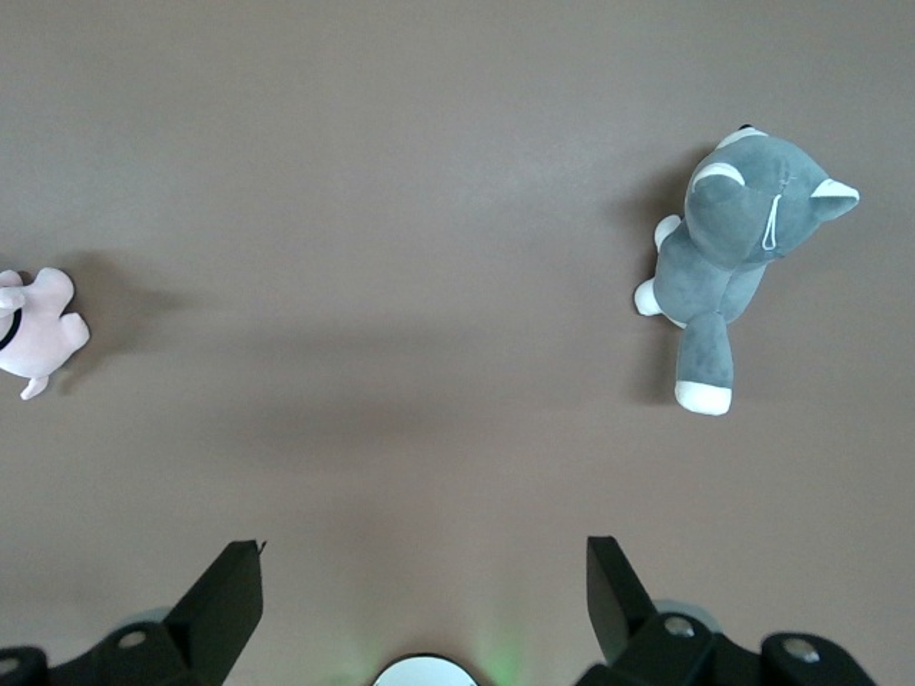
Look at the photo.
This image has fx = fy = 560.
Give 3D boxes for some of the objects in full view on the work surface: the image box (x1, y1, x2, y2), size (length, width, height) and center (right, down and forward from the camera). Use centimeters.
gray plush toy: [635, 126, 859, 414], [25.2, 12.5, 15.0], [24.1, -7.1, 54.3] cm

